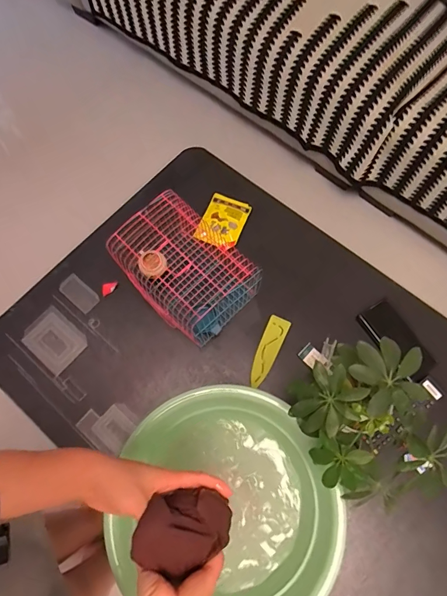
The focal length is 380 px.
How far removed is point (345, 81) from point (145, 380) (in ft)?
3.201

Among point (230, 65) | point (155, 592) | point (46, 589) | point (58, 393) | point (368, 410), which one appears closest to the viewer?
point (155, 592)

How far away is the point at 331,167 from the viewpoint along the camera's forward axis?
130.8cm

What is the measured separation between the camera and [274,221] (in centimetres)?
97.4

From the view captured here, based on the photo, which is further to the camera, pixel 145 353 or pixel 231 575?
pixel 145 353

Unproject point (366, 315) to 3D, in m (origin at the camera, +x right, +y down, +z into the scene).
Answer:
(0.300, 0.036, 0.802)

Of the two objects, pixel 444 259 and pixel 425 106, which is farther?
pixel 444 259

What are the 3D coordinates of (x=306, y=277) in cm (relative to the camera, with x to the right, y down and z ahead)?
(18.9, -4.6, 87.3)

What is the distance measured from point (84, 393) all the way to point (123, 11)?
55.33 inches

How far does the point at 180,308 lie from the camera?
78.9 cm

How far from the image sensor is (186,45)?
4.463 ft

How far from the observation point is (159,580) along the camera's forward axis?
1.284 feet

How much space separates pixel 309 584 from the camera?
541 mm

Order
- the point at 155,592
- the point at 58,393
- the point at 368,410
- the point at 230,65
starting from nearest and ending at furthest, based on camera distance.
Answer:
the point at 155,592
the point at 368,410
the point at 58,393
the point at 230,65

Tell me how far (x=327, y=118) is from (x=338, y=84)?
9.9 centimetres

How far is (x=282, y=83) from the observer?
119.8 centimetres

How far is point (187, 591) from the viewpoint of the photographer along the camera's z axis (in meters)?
0.386

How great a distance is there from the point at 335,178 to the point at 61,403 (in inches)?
44.68

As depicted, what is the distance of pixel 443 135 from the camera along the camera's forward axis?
1019 mm

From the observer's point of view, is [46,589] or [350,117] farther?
[350,117]

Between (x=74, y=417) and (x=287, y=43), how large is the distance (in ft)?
3.834

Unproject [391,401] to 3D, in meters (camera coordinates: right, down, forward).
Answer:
(0.221, 0.136, 0.505)

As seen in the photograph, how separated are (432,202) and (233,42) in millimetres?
799
